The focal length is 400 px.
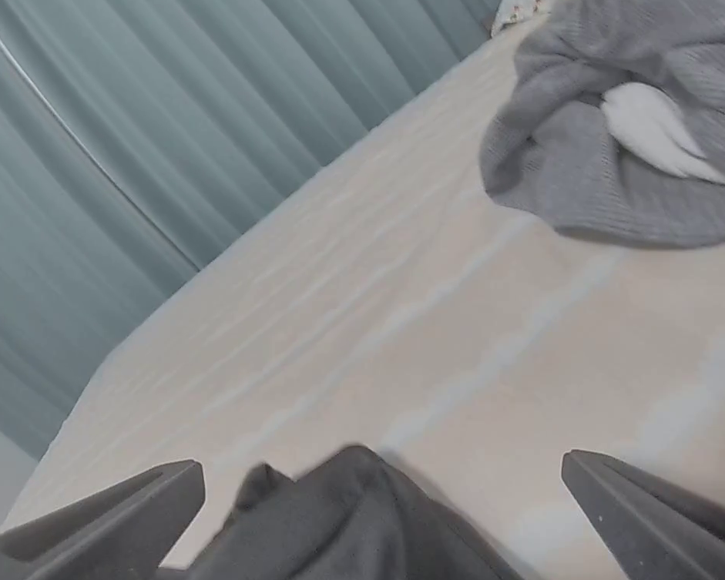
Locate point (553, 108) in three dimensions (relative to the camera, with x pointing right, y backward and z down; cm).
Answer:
(12.1, -22.1, -11.3)

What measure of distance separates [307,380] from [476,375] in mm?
132

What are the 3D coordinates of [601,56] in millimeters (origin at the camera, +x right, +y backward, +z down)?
(135, -182, -131)

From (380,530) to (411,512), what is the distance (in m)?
0.012

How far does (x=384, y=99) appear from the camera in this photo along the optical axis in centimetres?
125.7

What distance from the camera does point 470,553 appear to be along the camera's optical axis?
10.8cm

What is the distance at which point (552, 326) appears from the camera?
16.7 centimetres

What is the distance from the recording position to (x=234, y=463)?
25.0cm

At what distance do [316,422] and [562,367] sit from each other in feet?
0.465

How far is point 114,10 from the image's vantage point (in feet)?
3.286

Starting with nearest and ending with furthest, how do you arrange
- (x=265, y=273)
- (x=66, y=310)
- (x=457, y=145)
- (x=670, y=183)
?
(x=670, y=183) < (x=457, y=145) < (x=265, y=273) < (x=66, y=310)

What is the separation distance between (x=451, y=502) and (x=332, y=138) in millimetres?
1301

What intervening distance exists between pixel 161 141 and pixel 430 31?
994 millimetres

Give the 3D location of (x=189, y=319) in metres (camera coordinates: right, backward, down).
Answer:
(-0.310, -0.688, 0.055)

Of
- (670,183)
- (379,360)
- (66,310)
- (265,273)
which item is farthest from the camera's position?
(66,310)

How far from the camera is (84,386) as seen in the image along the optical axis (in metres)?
1.645

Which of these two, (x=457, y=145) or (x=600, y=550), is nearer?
(x=600, y=550)

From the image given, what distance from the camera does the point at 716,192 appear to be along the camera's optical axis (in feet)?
0.432

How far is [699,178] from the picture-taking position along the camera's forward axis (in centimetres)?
13.7

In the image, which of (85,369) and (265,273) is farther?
(85,369)

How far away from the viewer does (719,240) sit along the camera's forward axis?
0.427 ft

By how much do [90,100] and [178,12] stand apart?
428 mm
